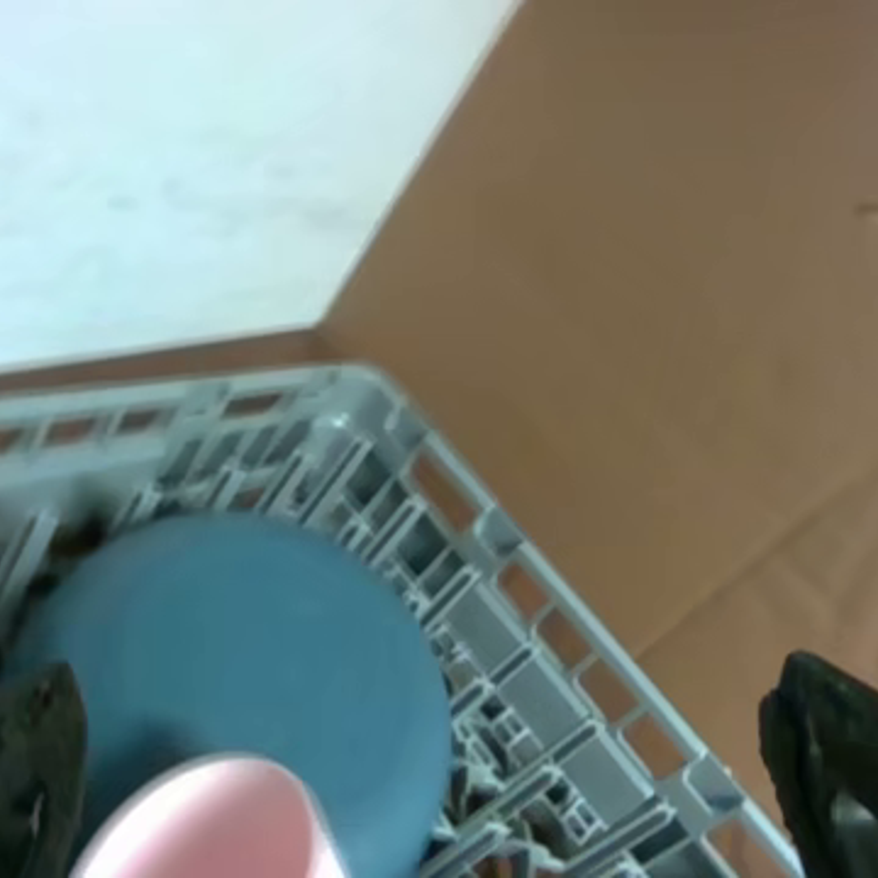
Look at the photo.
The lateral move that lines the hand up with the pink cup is 2.5 inches left.
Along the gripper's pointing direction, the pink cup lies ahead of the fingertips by 4.2 inches.
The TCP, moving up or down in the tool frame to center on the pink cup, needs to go 5.8 inches down.
